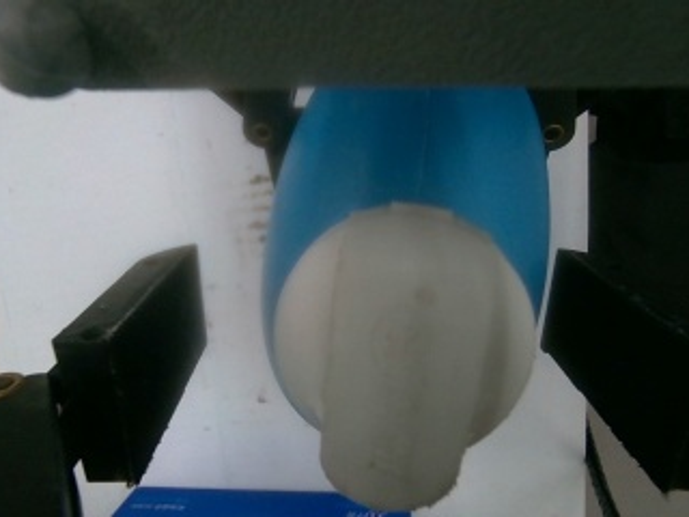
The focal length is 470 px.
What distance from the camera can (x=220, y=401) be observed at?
390mm

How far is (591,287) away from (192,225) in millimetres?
312

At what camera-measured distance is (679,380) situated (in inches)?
3.39

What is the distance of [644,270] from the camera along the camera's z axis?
428mm

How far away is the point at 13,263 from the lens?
0.39 metres

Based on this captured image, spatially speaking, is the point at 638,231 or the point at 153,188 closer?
the point at 153,188

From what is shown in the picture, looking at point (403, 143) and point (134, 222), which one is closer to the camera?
point (403, 143)

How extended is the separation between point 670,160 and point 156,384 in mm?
499

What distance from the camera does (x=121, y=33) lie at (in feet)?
0.10

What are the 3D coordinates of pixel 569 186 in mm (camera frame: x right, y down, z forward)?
(160, -52, 339)

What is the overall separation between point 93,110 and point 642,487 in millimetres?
1340

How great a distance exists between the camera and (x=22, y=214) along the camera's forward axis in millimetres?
376

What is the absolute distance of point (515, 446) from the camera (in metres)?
0.38

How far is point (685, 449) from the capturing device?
8.6 cm

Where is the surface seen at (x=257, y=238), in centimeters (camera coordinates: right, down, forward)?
(-6.8, -1.6, 36.3)

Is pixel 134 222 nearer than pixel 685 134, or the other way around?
pixel 134 222

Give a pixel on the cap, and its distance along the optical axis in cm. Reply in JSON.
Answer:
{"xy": [403, 356], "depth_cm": 4.7}

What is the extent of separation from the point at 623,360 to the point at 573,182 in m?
0.27
